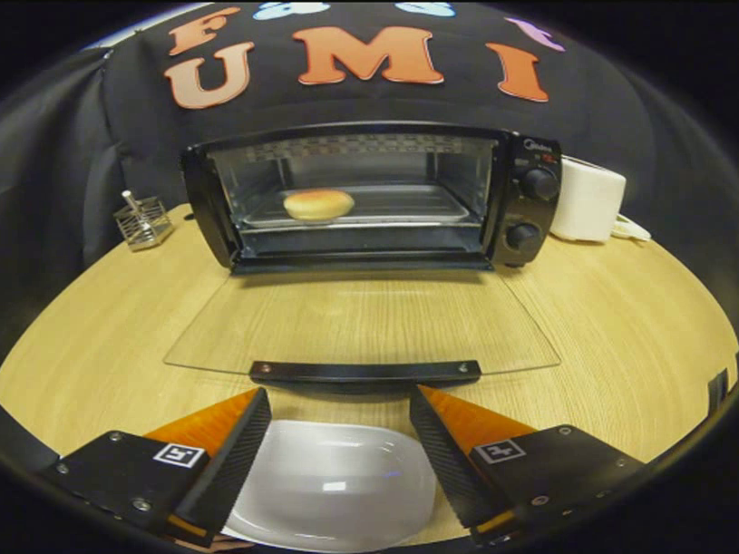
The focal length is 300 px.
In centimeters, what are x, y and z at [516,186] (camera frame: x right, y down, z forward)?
(14.5, -10.2, 25.4)

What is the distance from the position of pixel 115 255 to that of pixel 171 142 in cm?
45.7

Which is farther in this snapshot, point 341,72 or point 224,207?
point 341,72

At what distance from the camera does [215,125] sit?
2.038ft

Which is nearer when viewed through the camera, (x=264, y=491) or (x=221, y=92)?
(x=264, y=491)

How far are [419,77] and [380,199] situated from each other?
463mm

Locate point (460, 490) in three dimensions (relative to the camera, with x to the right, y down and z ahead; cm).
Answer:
(3.3, 8.1, 7.1)

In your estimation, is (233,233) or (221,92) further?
(221,92)

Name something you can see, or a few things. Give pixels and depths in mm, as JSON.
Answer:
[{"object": "toaster oven", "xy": [372, 197], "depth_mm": 378}, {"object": "white plate", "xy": [331, 489], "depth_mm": 148}, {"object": "door handle", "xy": [364, 372], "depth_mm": 188}]

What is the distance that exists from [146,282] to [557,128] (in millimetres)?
977

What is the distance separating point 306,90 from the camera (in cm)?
56.5

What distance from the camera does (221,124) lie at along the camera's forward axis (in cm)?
62.1

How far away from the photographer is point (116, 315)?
294 mm

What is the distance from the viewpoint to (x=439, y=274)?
1.109ft

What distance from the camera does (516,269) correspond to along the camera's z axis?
1.137 feet

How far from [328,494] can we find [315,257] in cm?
26.4

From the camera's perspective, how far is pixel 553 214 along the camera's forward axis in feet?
0.896

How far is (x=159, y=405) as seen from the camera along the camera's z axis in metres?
0.198
